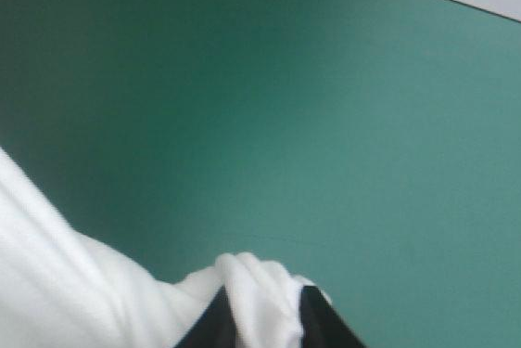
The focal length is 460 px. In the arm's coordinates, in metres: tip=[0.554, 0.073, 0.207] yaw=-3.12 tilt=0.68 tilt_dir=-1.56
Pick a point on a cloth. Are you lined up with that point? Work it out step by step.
Cloth: at (112, 329)
Spot straight below the gripper: (270, 318)
Offset right in the image ~ -0.051 m
Offset up in the image ~ -0.003 m
Image right, in the arm's axes = (cos(yaw), sin(yaw)) = (cos(-3.12), sin(-3.12)) = (-1.000, -0.022)
Image up, in the arm's axes = (-sin(yaw), cos(yaw)) = (0.022, -1.000)
Move = offset right * image right + offset up * image up = -0.051 * (-1.000, -0.022) + (-0.003) * (0.022, -1.000) = (0.051, 0.004) m
Goal = tip + move = (0.554, 0.073) + (0.051, 0.004) = (0.605, 0.077) m
Length of the move = sqrt(0.051**2 + 0.004**2) = 0.051 m
Lined up (within 0.02 m)? 0.051 >= 0.02, so no
